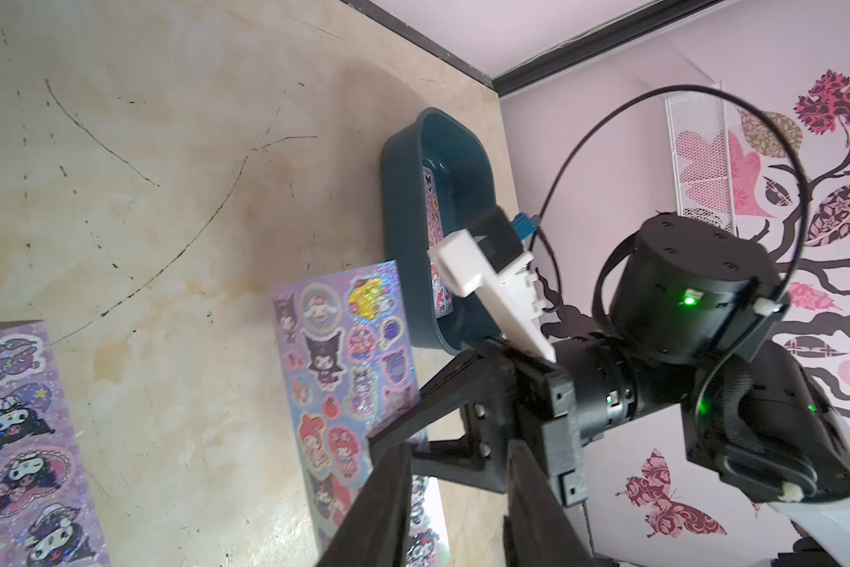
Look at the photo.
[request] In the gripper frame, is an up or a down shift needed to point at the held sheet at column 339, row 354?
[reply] Down.
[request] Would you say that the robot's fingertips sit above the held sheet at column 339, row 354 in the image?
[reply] No.
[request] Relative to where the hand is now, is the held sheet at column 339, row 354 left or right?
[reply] Left.
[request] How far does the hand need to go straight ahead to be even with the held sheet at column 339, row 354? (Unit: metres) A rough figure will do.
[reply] 0.09 meters.
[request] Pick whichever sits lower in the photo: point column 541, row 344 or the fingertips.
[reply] The fingertips.
